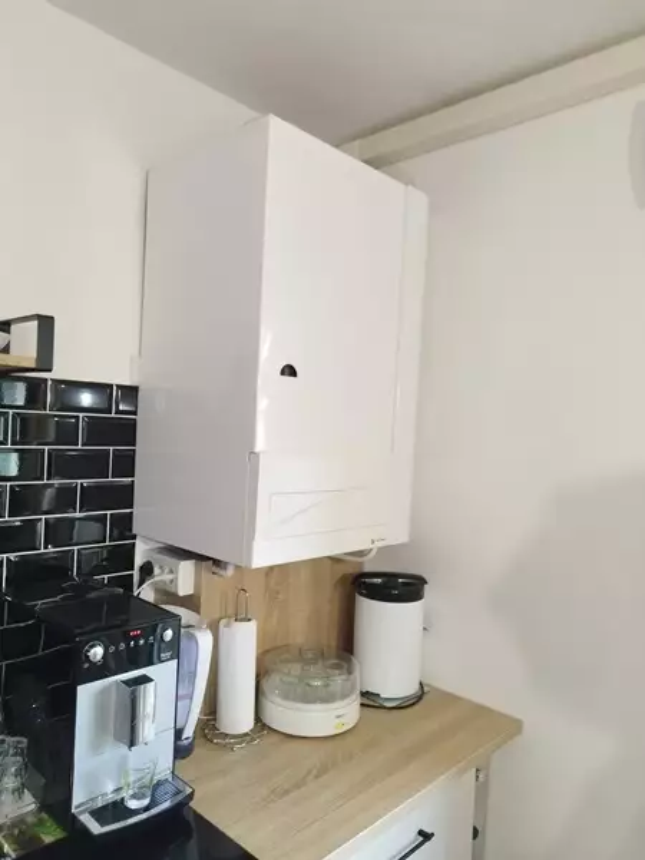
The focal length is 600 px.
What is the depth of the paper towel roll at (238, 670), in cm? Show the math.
Edges: (237, 619), (235, 735)
True span ≈ 25.4 cm
Span in the image = sqrt((237 - 235)^2 + (735 - 619)^2) = 116 px
Depth = focal length * true span / span in the image = 600 * 25.4 / 116 = 131.4 cm
